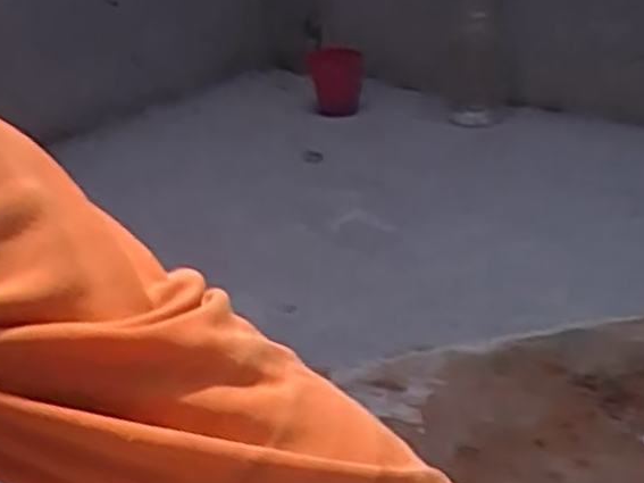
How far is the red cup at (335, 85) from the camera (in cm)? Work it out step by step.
Endpoints: (335, 46), (335, 116)
Actual span ~ 11.0 cm
Span in the image = 116 - 46 = 70 px
Focal length ~ 890 px
Distance from the camera = focal length * actual span / span in the image = 890 * 11.0 / 70 = 139.9 cm
